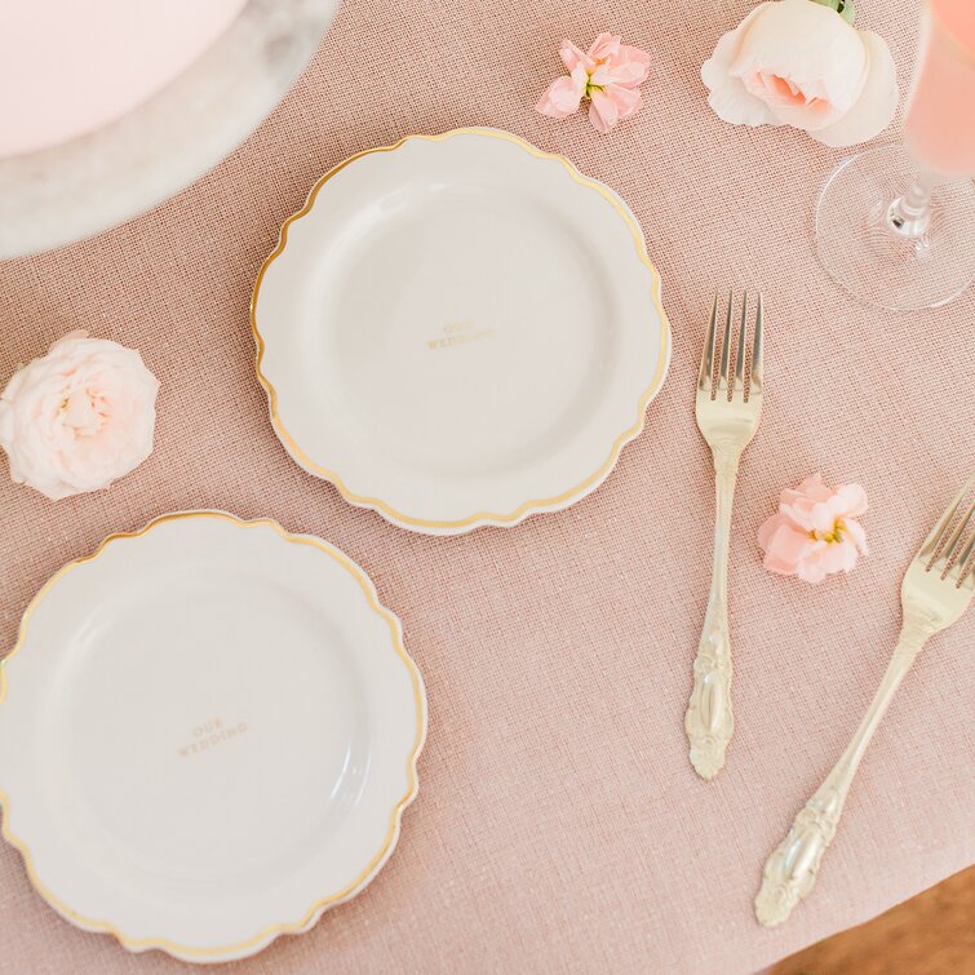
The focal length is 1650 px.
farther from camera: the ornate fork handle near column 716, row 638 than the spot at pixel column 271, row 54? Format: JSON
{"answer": true}

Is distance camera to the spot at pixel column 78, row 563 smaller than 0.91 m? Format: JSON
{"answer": true}

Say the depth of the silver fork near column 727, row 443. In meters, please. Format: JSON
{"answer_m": 0.633}

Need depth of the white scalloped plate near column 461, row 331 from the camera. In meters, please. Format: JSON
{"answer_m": 0.642}

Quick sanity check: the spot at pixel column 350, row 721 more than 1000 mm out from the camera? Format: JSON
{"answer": false}

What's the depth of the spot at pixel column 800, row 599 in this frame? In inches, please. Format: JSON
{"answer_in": 24.6}

